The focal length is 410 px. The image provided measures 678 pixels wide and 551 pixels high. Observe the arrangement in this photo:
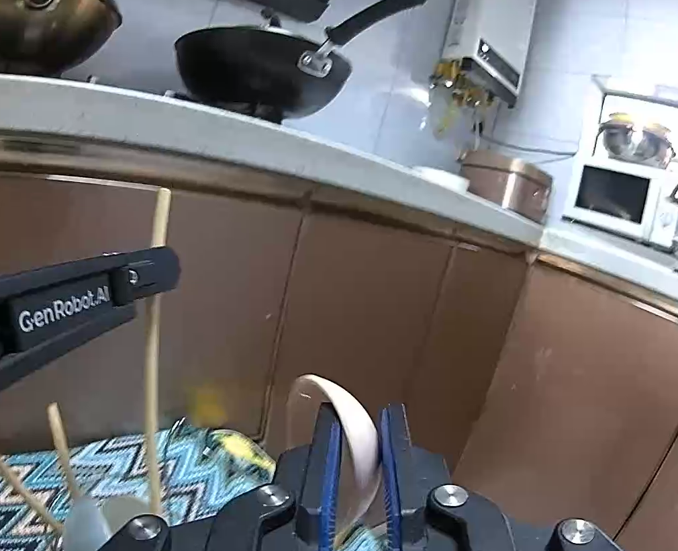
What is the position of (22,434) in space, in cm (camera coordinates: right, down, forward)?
(-33.2, 15.4, 31.2)

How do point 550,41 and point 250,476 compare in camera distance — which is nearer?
point 250,476

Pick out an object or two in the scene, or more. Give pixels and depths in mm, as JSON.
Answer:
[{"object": "white spoon", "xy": [86, 515], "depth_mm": 118}, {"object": "zigzag-patterned cloth", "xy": [212, 478], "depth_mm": 363}, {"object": "pale spoon", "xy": [355, 423], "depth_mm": 107}]

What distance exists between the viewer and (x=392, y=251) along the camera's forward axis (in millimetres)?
571

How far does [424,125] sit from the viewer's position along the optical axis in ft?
4.324

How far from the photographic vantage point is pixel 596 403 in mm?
706

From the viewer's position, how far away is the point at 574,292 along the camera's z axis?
771 mm

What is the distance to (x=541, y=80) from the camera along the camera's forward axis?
1.379 meters

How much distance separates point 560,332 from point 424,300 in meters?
0.371

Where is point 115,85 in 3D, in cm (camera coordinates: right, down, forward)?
(-49.0, -42.1, 74.1)

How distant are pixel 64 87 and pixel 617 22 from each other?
1.773m

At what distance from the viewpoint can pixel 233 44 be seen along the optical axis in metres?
0.546

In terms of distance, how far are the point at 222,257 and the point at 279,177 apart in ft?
0.338

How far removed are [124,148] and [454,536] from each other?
0.372 meters

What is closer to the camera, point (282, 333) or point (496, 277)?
point (282, 333)

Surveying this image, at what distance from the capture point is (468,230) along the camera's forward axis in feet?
2.206

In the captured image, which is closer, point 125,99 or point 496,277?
point 125,99

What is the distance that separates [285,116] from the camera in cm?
70.3
